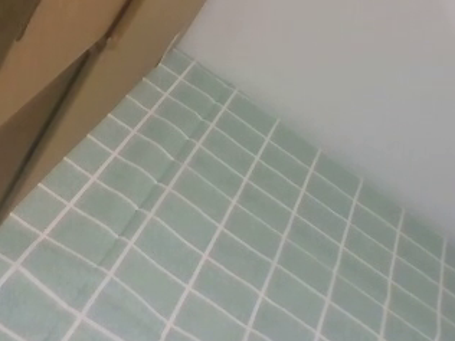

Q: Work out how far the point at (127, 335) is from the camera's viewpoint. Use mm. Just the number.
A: 517
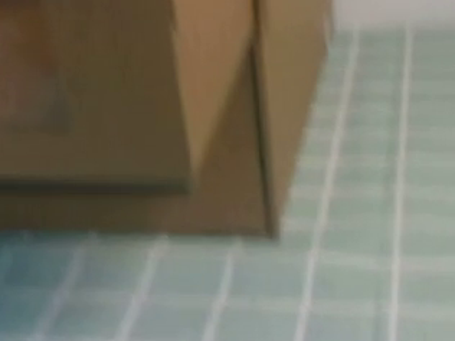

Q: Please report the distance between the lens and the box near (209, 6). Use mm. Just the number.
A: 361
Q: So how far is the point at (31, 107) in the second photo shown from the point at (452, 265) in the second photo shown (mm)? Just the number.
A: 270
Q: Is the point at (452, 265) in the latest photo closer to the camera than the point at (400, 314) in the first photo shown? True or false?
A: True
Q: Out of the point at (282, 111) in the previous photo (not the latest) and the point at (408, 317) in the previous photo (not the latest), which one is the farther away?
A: point at (282, 111) in the previous photo (not the latest)
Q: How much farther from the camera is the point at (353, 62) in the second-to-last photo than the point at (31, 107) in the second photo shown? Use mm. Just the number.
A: 436
